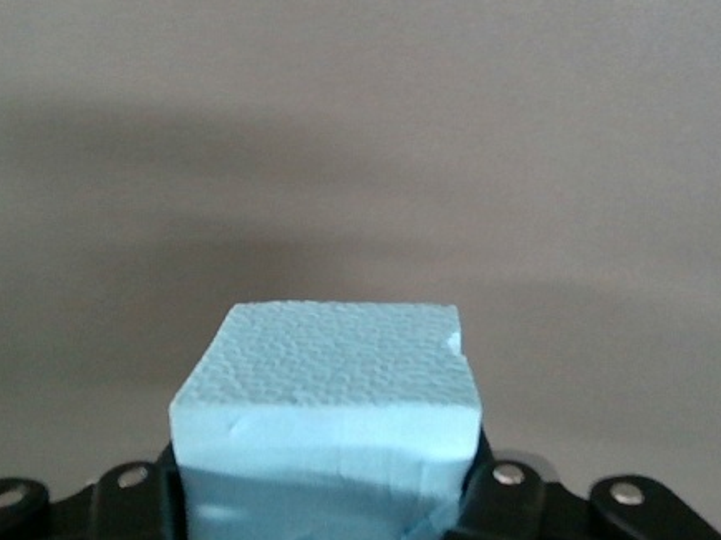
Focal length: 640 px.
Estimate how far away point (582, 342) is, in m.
0.293
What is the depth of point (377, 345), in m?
0.138
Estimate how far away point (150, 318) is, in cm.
28.6
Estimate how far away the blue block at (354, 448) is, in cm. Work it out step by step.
Actual size ≈ 5.4 cm
Edges: (174, 448), (476, 448)
Size in the image = 476 − 174 = 302 px
Depth = focal length × actual size / size in the image = 640 × 5.4 / 302 = 11.4 cm
